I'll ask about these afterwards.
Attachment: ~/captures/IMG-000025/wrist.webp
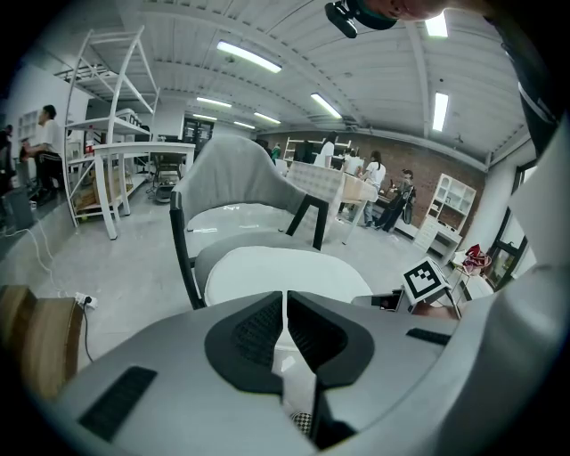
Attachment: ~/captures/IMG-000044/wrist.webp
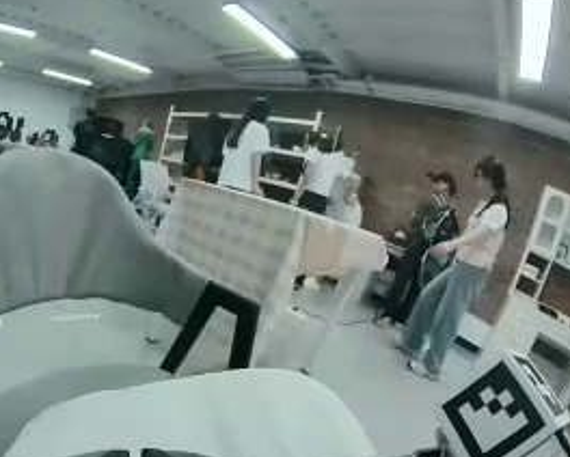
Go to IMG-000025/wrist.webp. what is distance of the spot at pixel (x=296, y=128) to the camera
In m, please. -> 5.06
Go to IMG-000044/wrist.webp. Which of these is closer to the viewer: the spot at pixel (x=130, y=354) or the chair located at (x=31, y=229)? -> chair located at (x=31, y=229)
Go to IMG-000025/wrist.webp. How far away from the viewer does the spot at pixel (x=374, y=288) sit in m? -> 1.07
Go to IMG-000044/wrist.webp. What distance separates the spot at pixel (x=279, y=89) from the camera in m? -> 5.42
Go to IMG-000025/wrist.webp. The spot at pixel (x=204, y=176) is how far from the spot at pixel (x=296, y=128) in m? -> 6.18
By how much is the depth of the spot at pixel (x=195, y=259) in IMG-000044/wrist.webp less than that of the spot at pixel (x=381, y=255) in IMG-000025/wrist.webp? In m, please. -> 0.46
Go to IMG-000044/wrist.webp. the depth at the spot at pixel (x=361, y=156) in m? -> 4.82
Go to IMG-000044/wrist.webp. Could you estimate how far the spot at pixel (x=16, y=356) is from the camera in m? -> 0.88
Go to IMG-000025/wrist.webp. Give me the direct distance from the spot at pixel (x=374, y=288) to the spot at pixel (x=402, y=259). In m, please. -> 1.28
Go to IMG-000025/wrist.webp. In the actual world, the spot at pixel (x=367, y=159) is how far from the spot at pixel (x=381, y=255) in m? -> 3.46
